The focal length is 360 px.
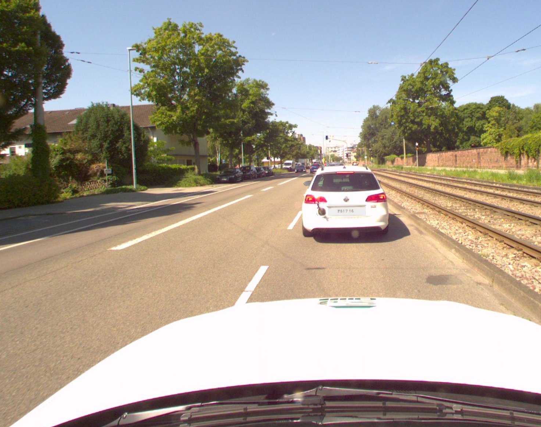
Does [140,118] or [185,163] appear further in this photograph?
[185,163]

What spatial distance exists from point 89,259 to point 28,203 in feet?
47.7

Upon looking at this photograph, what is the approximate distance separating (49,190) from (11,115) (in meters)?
3.92

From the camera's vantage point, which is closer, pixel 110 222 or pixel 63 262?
pixel 63 262

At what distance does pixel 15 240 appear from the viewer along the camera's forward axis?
10.7 meters

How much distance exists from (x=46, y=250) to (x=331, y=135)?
5851 cm

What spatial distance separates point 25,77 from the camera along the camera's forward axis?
17976 mm

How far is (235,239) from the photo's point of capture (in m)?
7.64

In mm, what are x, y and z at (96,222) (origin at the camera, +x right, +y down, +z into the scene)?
(-5472, 155, 13207)

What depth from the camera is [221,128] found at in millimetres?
36344

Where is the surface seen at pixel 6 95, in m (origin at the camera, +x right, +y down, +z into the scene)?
(-11.55, -5.38, 18.18)

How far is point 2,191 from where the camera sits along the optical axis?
17755 millimetres

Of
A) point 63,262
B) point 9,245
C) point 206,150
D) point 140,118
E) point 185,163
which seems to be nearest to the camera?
point 63,262

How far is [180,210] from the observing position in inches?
542

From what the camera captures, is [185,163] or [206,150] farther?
[206,150]

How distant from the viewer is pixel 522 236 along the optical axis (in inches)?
242

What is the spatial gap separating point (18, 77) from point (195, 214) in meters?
12.9

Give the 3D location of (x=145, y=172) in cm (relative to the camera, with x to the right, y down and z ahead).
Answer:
(-1048, -379, 3388)

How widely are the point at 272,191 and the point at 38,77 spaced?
12.1 meters

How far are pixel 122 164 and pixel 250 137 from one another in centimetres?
2425

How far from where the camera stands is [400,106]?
49.2 meters

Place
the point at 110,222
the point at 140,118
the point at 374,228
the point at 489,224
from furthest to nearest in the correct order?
the point at 140,118 → the point at 110,222 → the point at 489,224 → the point at 374,228

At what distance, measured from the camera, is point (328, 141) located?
207 feet
